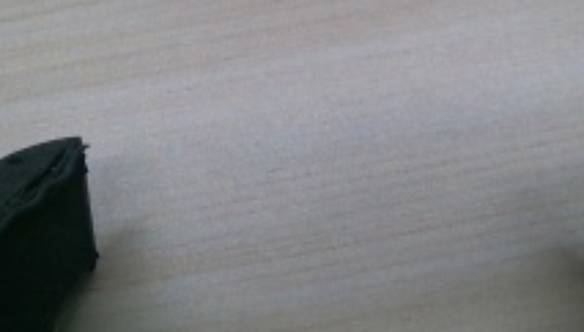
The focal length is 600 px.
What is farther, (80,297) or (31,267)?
(80,297)

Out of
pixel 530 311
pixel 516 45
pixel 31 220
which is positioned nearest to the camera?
pixel 31 220

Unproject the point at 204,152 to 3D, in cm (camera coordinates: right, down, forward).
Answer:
(-1.7, -0.3, 11.7)

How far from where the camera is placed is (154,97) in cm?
12.2

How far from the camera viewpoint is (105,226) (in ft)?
0.37

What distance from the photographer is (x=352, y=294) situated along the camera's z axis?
106mm

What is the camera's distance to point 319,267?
4.24 inches

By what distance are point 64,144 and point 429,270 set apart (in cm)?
6.5

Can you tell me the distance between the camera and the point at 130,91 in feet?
0.40

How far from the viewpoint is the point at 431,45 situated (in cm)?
12.5

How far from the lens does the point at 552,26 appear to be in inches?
4.99

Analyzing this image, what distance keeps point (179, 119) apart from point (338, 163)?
1.31 inches

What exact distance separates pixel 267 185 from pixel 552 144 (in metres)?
0.06

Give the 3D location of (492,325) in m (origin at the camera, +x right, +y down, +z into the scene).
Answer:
(0.035, 0.027, 0.104)

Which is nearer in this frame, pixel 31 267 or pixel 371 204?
pixel 31 267

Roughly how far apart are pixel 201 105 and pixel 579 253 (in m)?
0.08

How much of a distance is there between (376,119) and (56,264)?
0.07 m

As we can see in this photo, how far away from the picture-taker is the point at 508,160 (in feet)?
0.38

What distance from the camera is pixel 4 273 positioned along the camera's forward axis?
0.07 meters

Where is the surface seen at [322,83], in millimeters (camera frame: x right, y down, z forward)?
(6, -17, 122)

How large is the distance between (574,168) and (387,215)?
0.04m

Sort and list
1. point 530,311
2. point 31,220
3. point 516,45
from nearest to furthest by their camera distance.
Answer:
point 31,220 < point 530,311 < point 516,45
